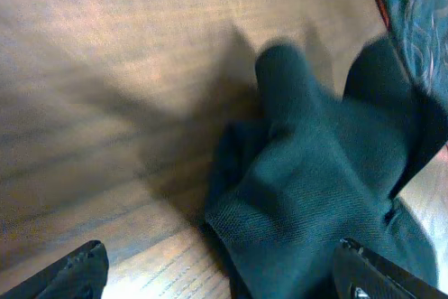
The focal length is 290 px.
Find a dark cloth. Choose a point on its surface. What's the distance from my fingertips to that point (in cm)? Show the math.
Where the fingertips would meet: pixel (218, 255), depth ≈ 9.5 cm
Dark cloth: pixel (312, 163), depth ≈ 13.5 cm
Forward = object depth − fingertip depth = 13.5 − 9.5 = 4.0 cm
Right of the fingertips ≈ 4.3 cm
Down from the fingertips ≈ -2.8 cm
Distance = √(forward² + right² + down²) = √(4.0² + 4.3² + (-2.8)²) = 6.5 cm
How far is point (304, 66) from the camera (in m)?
0.15
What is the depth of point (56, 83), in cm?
11.3
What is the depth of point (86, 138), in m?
0.12
